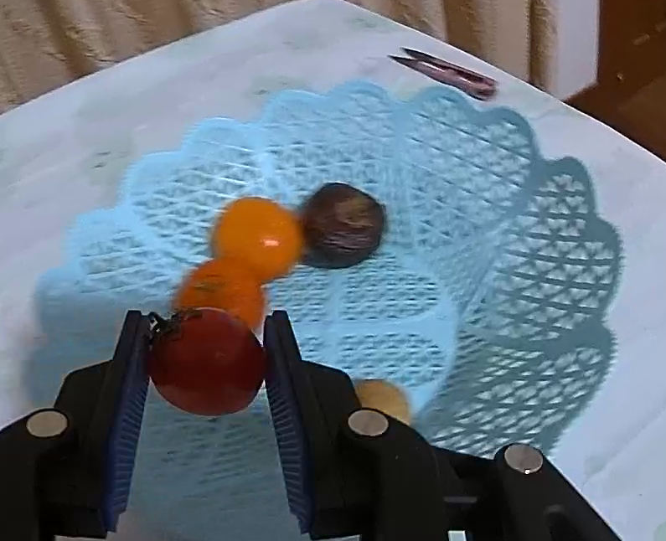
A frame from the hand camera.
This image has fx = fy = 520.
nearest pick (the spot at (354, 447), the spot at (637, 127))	The spot at (354, 447).
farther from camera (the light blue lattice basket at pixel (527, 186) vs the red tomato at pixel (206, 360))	The light blue lattice basket.
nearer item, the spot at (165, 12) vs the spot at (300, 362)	The spot at (300, 362).
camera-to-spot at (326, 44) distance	411 millimetres.
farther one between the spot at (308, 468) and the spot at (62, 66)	The spot at (62, 66).
